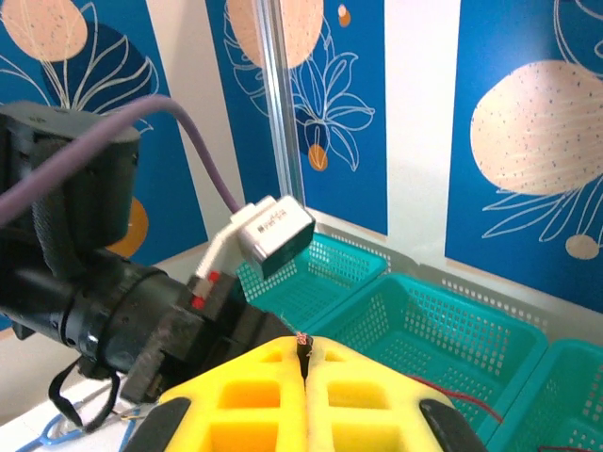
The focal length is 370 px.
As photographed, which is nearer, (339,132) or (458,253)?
(458,253)

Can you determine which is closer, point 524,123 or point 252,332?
point 252,332

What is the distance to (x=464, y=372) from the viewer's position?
57.2 centimetres

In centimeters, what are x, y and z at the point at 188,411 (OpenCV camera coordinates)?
(-1.8, 3.1, 6.0)

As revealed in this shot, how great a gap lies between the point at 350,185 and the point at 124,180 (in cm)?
62.0

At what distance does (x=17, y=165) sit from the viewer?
0.532 ft

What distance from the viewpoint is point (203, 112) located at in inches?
28.56

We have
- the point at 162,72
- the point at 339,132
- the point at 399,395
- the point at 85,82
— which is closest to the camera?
the point at 399,395

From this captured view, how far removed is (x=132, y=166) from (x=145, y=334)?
0.084 m

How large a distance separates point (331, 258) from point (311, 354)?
727 millimetres

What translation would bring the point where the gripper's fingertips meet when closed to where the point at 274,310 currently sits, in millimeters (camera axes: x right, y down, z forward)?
(-53, 140, 668)

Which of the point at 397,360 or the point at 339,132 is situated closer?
the point at 397,360

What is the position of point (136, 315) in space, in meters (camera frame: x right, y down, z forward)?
(-0.081, 0.045, 0.184)

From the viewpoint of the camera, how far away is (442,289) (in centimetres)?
60.3

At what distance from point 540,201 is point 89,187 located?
1.740 ft

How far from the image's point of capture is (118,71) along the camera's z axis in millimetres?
613

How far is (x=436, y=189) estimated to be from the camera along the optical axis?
2.009 feet

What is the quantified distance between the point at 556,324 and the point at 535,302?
0.039 metres

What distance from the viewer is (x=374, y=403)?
2.85 inches

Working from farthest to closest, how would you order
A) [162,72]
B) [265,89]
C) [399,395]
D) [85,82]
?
1. [265,89]
2. [162,72]
3. [85,82]
4. [399,395]

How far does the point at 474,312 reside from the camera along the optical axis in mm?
560

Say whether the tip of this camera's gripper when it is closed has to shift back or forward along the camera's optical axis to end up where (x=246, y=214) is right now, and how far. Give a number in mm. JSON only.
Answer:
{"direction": "forward", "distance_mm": 115}

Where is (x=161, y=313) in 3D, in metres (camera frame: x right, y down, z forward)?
(-0.069, 0.044, 0.185)

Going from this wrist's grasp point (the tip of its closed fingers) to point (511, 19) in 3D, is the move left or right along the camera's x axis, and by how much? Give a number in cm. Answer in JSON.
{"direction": "right", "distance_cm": 25.4}

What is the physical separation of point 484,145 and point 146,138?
563 millimetres

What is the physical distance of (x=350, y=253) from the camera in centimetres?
75.6

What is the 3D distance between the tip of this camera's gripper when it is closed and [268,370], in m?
0.022
